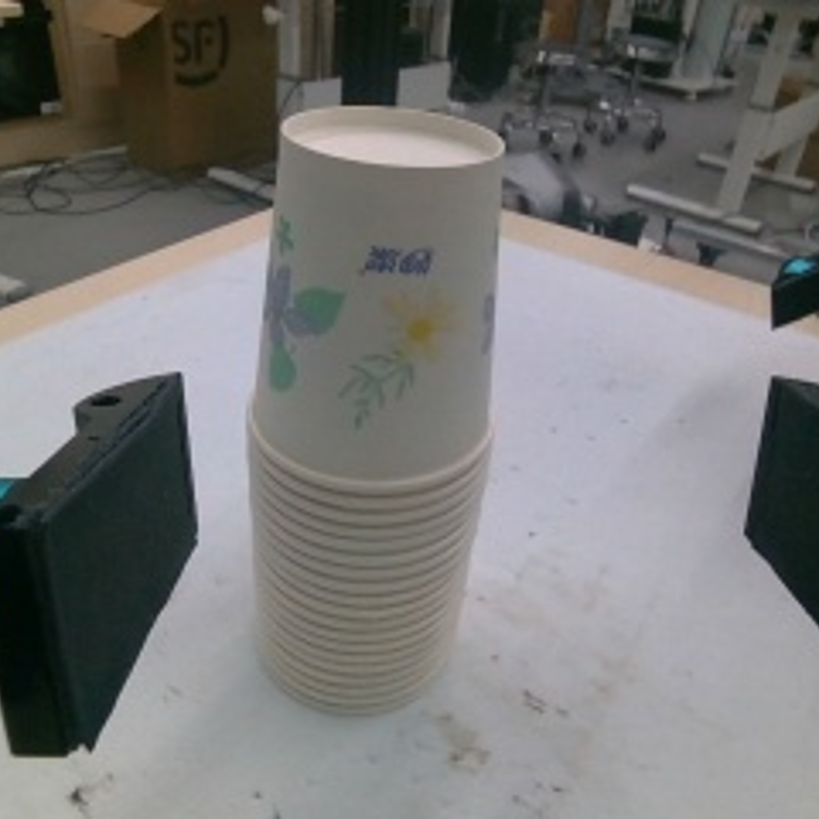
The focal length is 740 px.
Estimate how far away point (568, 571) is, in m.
0.307
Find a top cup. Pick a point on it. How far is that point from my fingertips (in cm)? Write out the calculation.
Where the fingertips would meet: pixel (469, 457), depth: about 11.4 cm
Top cup: pixel (373, 380), depth: about 17.7 cm
Ahead = object depth - fingertip depth = 17.7 - 11.4 = 6.3 cm
Right of the fingertips: about -1.7 cm
Down from the fingertips: about -1.4 cm
Distance = sqrt(ahead^2 + right^2 + down^2) = sqrt(6.3^2 + (-1.7)^2 + (-1.4)^2) = 6.7 cm
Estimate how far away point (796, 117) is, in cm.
263.0
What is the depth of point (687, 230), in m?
2.375
